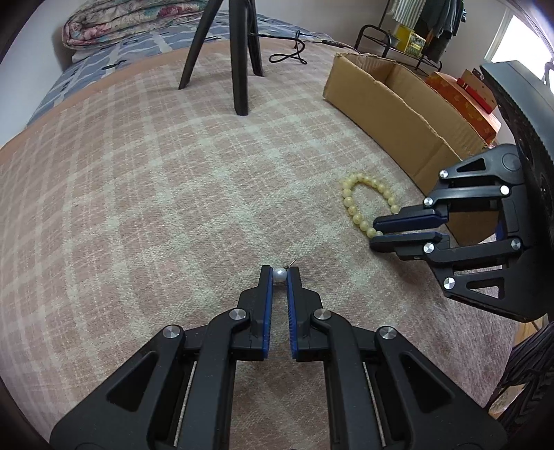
(1) Which has the larger distance to the camera, the box seen at 398,103 or the spot at 319,331?
Solution: box seen at 398,103
(2) For this photo, is the spot at 399,195 or the small white pearl earring seen at 279,275 closer to the camera?
Solution: small white pearl earring seen at 279,275
(3) What's the spatial distance between the small white pearl earring seen at 279,275 and the black tripod seen at 239,55, in centimetres? Number only.
Solution: 20.8
(4) whether the black tripod seen at 239,55 is farther from the viewer than the spot at 252,236
Reply YES or NO.
Solution: YES
(5) farther from camera: the spot at 183,61 or the spot at 226,263?
Solution: spot at 183,61
